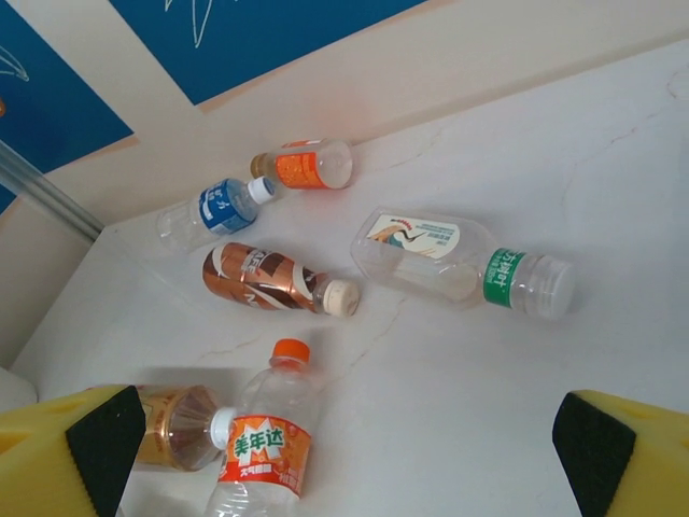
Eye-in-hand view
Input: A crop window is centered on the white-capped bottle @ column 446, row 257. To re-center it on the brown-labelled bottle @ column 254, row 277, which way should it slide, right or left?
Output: left
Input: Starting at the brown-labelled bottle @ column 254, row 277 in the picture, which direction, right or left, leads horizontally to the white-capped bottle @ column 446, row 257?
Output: right
